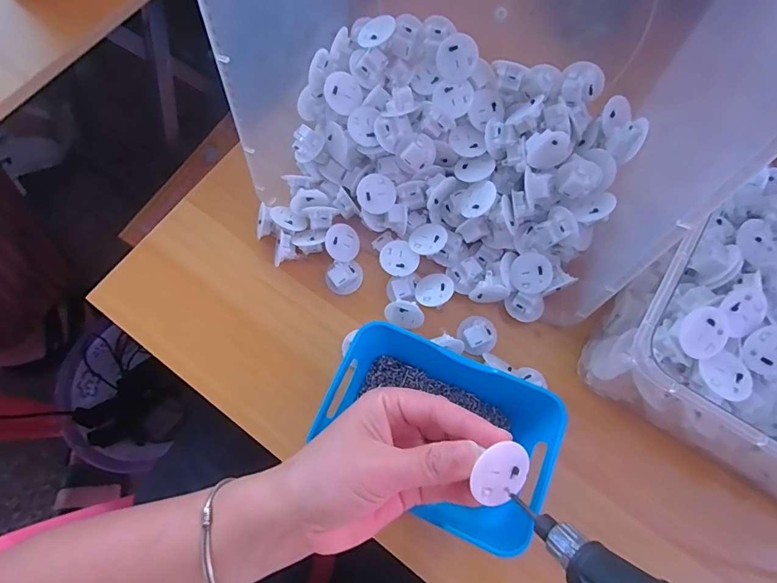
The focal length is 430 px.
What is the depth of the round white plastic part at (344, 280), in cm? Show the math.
Opposite edges: (325, 277), (363, 277)
Physical size ≈ 3.4 cm
Size in the image = 363 − 325 = 38 px
Depth = focal length × physical size ÷ size in the image = 430 × 3.4 ÷ 38 = 38.5 cm
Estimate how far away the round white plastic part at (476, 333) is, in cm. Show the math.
Opposite edges: (456, 335), (497, 335)
Physical size ≈ 3.4 cm
Size in the image = 497 − 456 = 41 px
Depth = focal length × physical size ÷ size in the image = 430 × 3.4 ÷ 41 = 35.7 cm
